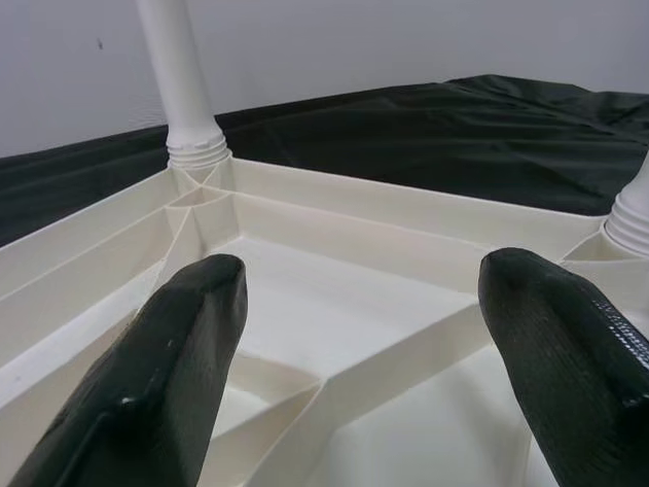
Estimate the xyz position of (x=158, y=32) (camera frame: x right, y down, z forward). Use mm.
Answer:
(-114, -146, 289)

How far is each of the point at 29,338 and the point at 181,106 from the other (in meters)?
0.184

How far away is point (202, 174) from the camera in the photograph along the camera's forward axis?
0.324 metres

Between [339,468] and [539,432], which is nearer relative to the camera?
[539,432]

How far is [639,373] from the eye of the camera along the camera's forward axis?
5.7cm

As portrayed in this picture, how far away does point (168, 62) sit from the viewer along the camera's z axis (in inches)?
11.67

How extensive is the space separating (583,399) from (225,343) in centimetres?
6.4

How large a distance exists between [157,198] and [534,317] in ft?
0.952

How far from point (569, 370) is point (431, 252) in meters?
0.160

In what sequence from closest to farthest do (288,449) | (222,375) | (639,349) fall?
(639,349), (222,375), (288,449)

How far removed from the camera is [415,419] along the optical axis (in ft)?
0.519

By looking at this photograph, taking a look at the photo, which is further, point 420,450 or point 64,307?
point 64,307

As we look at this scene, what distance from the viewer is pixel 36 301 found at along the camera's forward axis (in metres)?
0.211

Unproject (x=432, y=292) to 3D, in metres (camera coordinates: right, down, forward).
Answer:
(0.056, 0.026, 0.218)

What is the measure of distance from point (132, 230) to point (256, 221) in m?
0.077

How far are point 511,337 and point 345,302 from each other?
0.135 meters

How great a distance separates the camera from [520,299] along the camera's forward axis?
82 millimetres

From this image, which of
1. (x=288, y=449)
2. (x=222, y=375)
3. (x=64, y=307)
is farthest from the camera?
(x=64, y=307)

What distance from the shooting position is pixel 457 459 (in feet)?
0.479

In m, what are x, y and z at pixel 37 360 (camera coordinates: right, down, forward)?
(-0.138, 0.057, 0.203)

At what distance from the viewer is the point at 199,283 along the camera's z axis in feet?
0.260

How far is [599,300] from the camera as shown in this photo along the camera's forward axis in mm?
69

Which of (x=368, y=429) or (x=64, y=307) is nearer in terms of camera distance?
(x=368, y=429)
